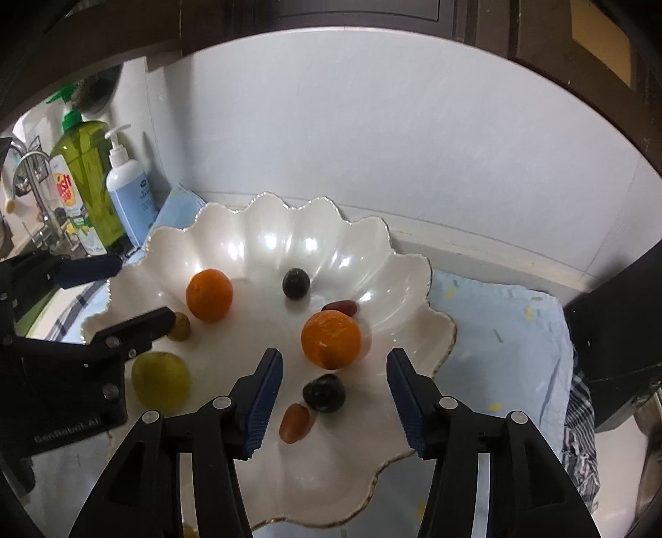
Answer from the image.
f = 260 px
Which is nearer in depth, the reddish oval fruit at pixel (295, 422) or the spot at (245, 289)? The reddish oval fruit at pixel (295, 422).
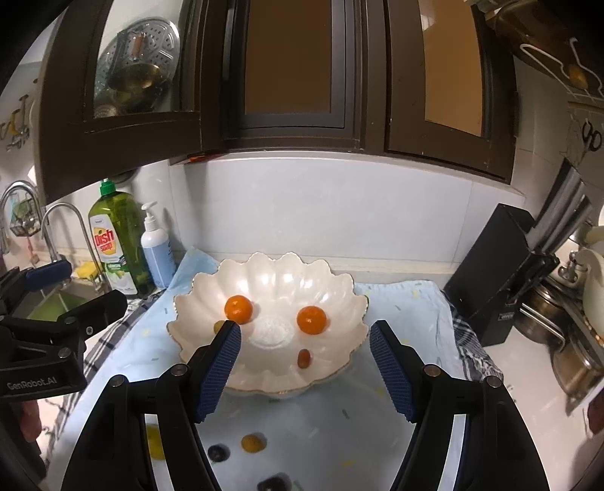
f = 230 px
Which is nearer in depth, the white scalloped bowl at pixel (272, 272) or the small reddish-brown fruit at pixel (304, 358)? The small reddish-brown fruit.
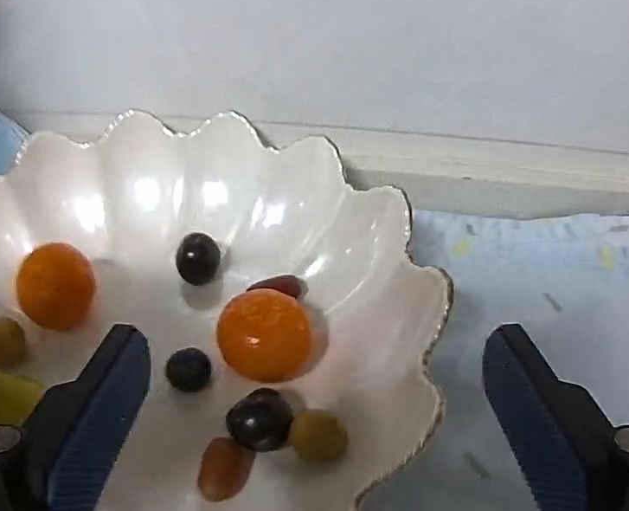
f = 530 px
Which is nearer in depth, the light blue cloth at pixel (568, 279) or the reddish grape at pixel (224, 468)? The reddish grape.
